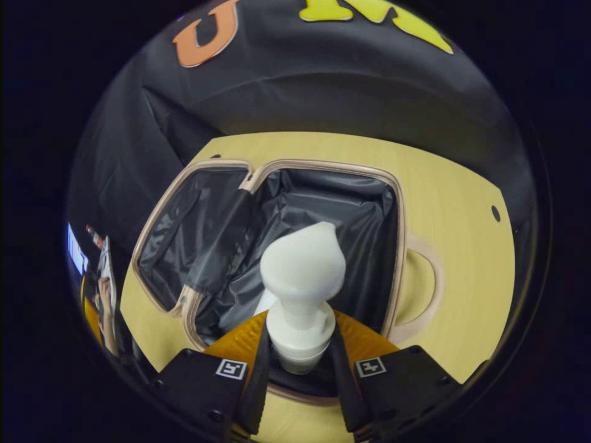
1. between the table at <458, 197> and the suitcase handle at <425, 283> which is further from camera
the table
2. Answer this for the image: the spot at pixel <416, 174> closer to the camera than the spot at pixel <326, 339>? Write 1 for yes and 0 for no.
0
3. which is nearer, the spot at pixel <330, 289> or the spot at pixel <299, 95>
the spot at pixel <330, 289>
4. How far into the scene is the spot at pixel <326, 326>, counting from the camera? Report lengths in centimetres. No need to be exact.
10 cm
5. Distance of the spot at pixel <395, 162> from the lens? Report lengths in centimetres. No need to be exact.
39 cm
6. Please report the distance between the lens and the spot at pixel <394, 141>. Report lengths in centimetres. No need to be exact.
43 cm
